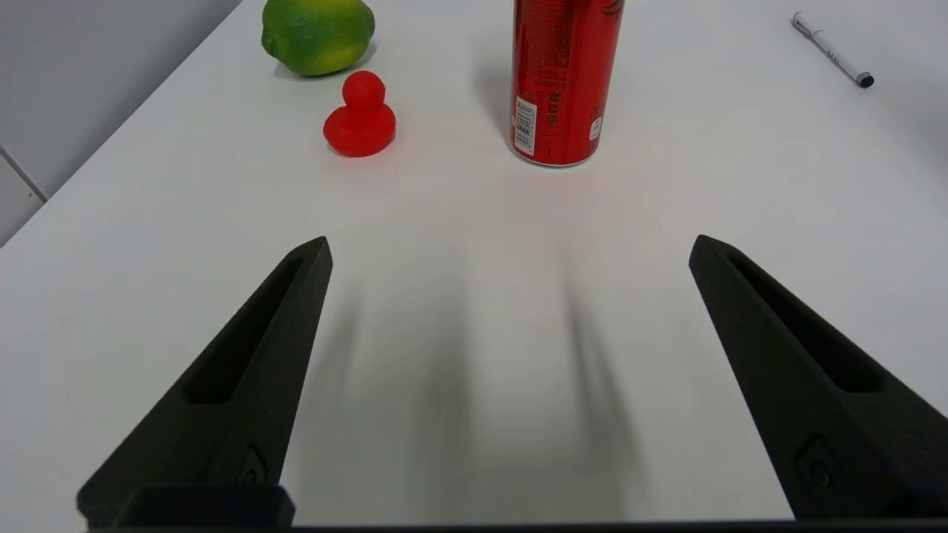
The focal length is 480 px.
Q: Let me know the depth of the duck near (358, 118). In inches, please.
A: 11.7
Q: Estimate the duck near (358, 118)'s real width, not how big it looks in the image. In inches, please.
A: 1.4
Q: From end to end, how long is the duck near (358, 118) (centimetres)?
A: 5.1
